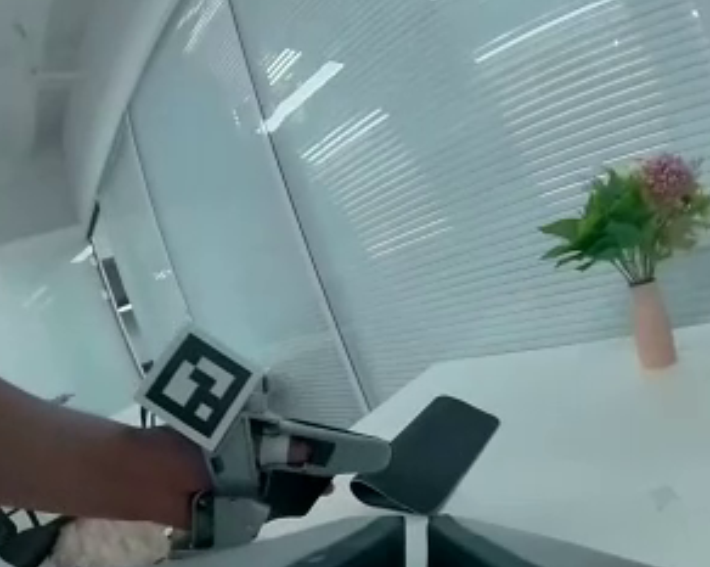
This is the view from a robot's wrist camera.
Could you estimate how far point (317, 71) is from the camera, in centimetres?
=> roughly 99.1 cm
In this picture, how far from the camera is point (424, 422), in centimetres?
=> roughly 50.3 cm
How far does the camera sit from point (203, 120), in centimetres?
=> roughly 144.0 cm
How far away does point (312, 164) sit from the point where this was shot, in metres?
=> roughly 1.084 m
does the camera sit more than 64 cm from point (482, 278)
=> yes
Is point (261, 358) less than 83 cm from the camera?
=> no
